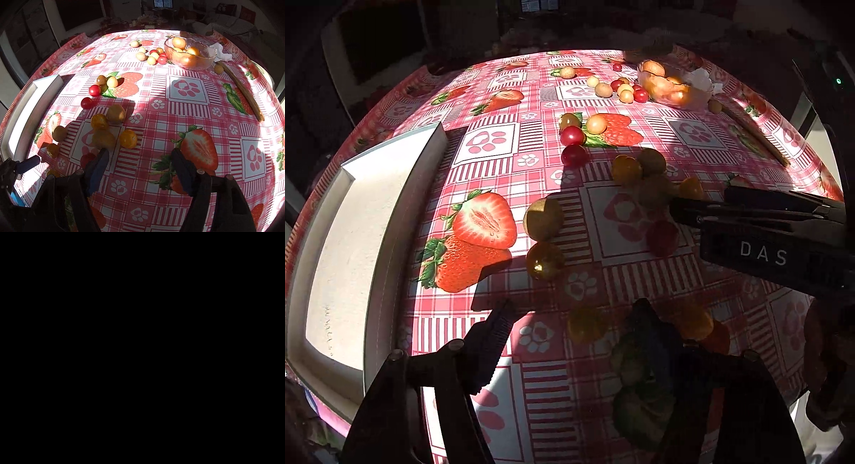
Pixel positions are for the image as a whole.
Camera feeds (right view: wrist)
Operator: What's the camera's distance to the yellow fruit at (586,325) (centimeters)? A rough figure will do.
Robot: around 11 cm
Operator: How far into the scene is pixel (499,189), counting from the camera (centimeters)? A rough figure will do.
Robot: around 17 cm
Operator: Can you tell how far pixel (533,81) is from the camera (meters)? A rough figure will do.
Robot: around 0.31 m
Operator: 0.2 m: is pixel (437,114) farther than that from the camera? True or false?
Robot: true
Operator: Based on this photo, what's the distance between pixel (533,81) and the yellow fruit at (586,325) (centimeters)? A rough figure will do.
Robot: around 39 cm
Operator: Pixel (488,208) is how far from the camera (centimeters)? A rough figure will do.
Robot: around 16 cm
